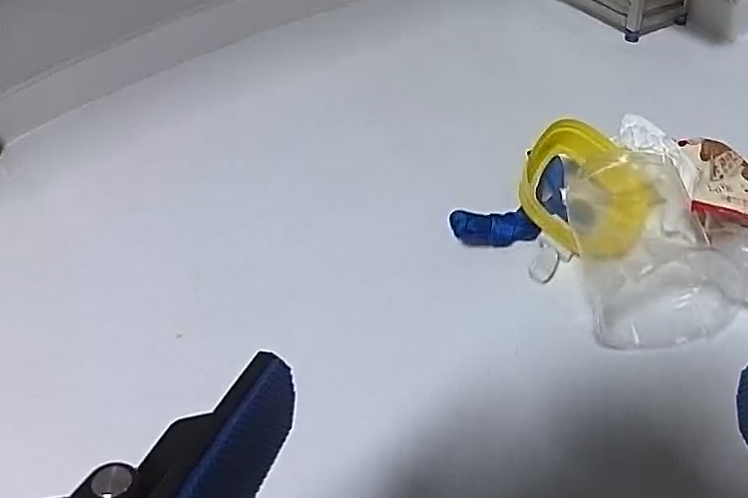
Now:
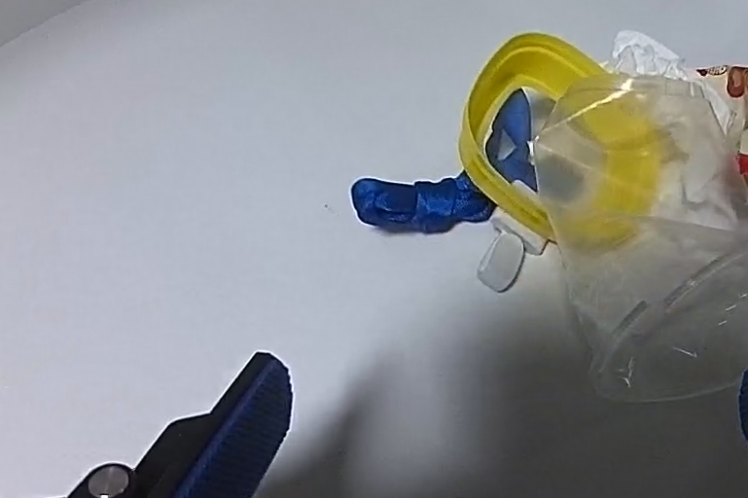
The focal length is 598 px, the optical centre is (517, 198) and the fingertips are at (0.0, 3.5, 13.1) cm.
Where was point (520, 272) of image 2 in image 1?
[555, 272]
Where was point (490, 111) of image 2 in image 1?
[539, 168]
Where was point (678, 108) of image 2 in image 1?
[659, 170]
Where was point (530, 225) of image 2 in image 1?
[563, 242]
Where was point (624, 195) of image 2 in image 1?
[623, 225]
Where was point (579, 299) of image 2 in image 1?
[593, 289]
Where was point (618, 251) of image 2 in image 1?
[618, 259]
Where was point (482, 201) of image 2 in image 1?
[533, 227]
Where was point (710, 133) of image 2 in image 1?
[679, 187]
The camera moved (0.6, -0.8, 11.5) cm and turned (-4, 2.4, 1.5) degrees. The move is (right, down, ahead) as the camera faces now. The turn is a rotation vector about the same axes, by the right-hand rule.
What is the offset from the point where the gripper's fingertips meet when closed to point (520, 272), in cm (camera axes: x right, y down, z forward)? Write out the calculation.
Same point in image 1: (555, 272)
Lens distortion: small
Without the rotation = (555, 272) rotated by (4, -2.4, -1.5) degrees = (531, 229)
Disparity in y = 229 - 272 = -43 px
Pixels from centre = 229 - 198 = 31 px
Depth = (focal length × move down - pixels from centre × move ahead) / disparity = (598 × (-0.8) - 31 × 11.5) / (-43) = (-478.4 - 356.5) / (-43) = -834.9 / (-43) = 19.4 cm
Right of the camera = (x - centre x) × depth / focal length = (520 - 517) × 19.4 / 598 = 0.1 cm
Down from the camera = (y - centre y) × depth / focal length = (272 - 198) × 19.4 / 598 = 2.4 cm
From the fingertips = (right, down, depth) - fingertips = (0.1, 2.4, 19.4) - (0.0, 3.5, 13.1) = (0.1, -1.1, 6.3) cm
Between the fingers? no
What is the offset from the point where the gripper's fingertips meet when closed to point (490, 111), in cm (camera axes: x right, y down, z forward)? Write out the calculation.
Same point in image 1: (539, 168)
Lens distortion: too large to triangulate
Estimated depth ≈ 19.7 cm
Right of the camera = (x - centre x) × depth / focal length = (490 - 517) × 19.7 / 598 = -0.9 cm
Down from the camera = (y - centre y) × depth / focal length = (111 - 198) × 19.7 / 598 = -2.9 cm
From the fingertips = (right, down, depth) - fingertips = (-0.9, -2.9, 19.7) - (0.0, 3.5, 13.1) = (-0.9, -6.4, 6.6) cm
Between the fingers? no
